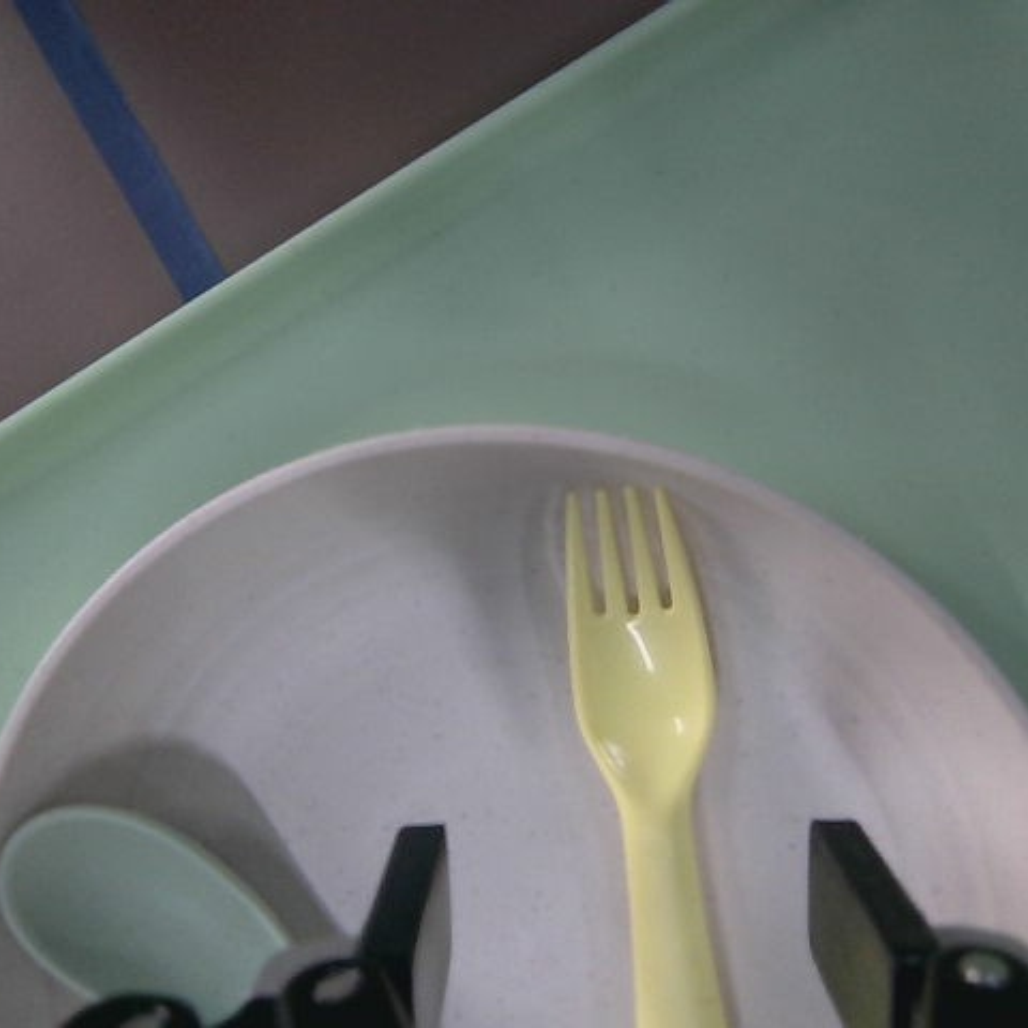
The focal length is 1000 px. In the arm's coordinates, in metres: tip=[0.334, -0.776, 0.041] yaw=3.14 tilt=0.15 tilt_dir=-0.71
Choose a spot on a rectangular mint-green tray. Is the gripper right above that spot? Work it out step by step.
Rectangular mint-green tray: pixel (887, 258)
Spot straight below the gripper: (631, 842)
Error right in the picture ~ 0.049 m
Error up in the picture ~ 0.102 m
Picture right, in the arm's axes = (cos(yaw), sin(yaw)) = (cos(3.14), sin(3.14)) = (-1.000, 0.002)
Picture up, in the arm's axes = (-sin(yaw), cos(yaw)) = (-0.002, -1.000)
Move = error right * picture right + error up * picture up = 0.049 * (-1.000, 0.002) + 0.102 * (-0.002, -1.000) = (-0.049, -0.102) m
Target = tip + move = (0.334, -0.776) + (-0.049, -0.102) = (0.285, -0.878) m
Length of the move = sqrt((-0.049)**2 + (-0.102)**2) = 0.113 m
Lined up (within 0.02 m)? 0.113 >= 0.02, so no
